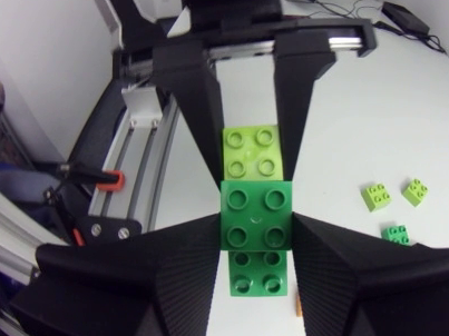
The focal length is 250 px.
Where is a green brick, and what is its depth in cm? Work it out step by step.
Position in the image: (251, 142)
Endpoints: (223, 155), (279, 152)
Size in the image = sqrt((279 - 223)^2 + (155 - 152)^2) = 56 px
True size ≈ 3.0 cm
Distance = focal length * true size / size in the image = 250 * 3.0 / 56 = 13.4 cm
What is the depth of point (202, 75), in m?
0.12
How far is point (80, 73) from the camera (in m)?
1.21
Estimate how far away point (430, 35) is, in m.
0.80
